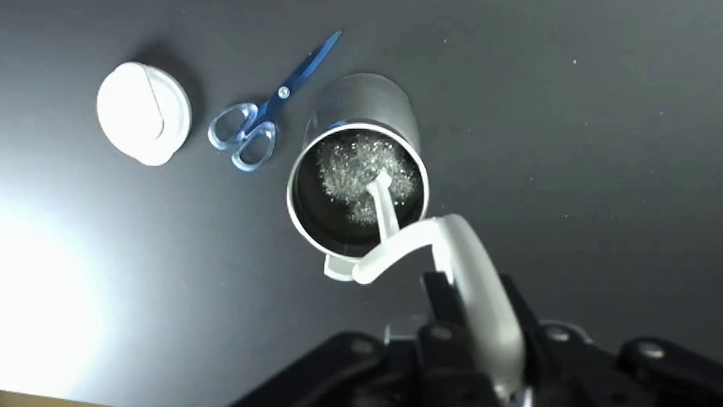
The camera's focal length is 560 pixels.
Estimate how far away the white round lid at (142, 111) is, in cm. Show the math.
Physical size ≈ 8.8 cm
Edges: (122, 151), (164, 72)
Size in pixels = √((164 − 122)² + (151 − 72)²) = 89 px
Distance = focal length × physical size ÷ size in pixels = 560 × 8.8 ÷ 89 = 55.4 cm
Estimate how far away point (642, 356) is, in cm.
11.8
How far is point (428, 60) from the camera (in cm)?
52.4
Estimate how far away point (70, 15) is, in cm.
51.3
